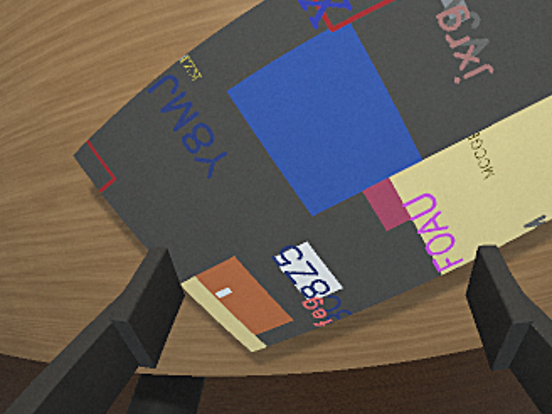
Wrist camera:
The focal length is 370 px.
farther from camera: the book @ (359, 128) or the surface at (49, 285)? The surface at (49, 285) is the more distant one.
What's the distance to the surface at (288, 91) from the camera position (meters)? I'd estimate 0.140 meters.
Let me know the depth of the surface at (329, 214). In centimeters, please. About 16.5 centimeters.
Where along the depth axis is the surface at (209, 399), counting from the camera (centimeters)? That's 154.2 centimeters.
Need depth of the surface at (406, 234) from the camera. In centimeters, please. 16.5 centimeters or so.
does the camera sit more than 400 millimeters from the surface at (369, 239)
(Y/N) N
